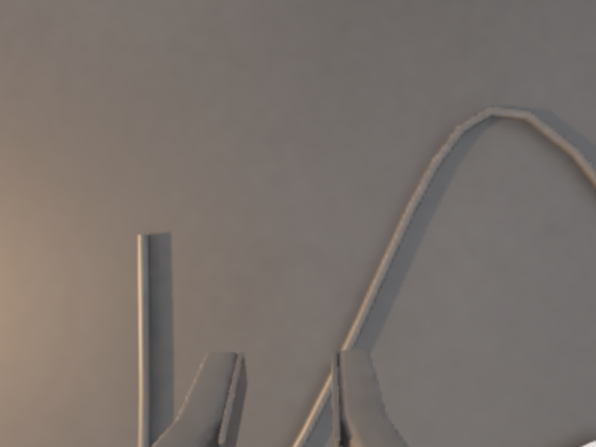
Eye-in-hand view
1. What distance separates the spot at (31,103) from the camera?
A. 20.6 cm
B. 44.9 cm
A
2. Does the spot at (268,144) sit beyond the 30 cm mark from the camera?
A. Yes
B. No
B
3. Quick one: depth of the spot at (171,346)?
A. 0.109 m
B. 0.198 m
B
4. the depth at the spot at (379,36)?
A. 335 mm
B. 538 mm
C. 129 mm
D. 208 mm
D
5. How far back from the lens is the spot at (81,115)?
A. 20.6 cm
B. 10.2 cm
A
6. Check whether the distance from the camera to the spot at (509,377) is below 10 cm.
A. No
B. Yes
A
